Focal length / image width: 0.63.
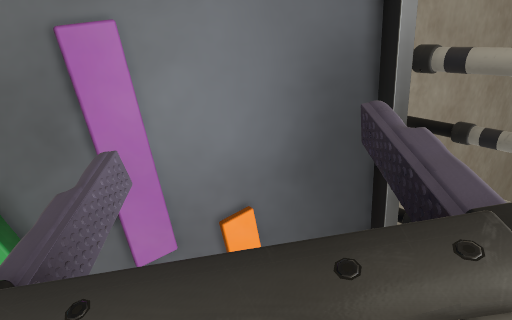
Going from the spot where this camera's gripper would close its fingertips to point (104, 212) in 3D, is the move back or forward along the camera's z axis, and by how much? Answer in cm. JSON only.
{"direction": "back", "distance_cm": 2.2}

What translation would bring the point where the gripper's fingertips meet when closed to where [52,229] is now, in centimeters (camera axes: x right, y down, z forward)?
(-5.8, 2.9, -4.6)

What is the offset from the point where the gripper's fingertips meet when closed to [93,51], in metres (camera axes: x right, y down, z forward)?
(-0.093, -0.060, 0.051)

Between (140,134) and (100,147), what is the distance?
27 millimetres

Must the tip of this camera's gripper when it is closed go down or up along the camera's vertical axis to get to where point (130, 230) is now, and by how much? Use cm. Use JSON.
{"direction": "down", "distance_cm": 6.0}

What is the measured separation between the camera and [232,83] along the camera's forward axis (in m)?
0.272

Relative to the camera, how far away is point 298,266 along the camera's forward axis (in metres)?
0.061

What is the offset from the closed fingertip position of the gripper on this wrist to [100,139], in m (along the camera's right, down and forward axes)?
(-0.096, -0.007, 0.067)

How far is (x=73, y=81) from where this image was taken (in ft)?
0.662

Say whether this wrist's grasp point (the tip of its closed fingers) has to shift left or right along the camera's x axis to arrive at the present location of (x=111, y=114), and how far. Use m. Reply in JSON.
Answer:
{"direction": "left", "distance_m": 0.088}

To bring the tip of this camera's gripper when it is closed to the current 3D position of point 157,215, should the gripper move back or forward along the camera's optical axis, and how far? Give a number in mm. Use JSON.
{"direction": "forward", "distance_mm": 105}

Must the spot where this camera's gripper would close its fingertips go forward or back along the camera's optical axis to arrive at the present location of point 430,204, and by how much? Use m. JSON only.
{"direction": "back", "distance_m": 0.062}

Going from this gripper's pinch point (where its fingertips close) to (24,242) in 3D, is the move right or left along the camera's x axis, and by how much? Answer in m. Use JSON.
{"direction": "left", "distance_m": 0.065}

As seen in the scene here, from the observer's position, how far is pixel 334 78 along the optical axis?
0.337 m

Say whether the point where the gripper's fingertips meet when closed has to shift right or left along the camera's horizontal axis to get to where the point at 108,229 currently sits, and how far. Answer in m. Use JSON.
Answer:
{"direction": "left", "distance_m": 0.051}

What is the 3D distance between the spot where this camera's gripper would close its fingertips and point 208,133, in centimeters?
12.5

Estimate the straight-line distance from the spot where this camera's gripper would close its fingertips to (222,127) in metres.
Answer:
0.129

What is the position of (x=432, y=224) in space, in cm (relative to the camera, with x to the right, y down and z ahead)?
(3.4, 1.2, 6.3)

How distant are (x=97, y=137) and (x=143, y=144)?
0.100 feet

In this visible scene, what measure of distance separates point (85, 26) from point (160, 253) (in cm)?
17.3
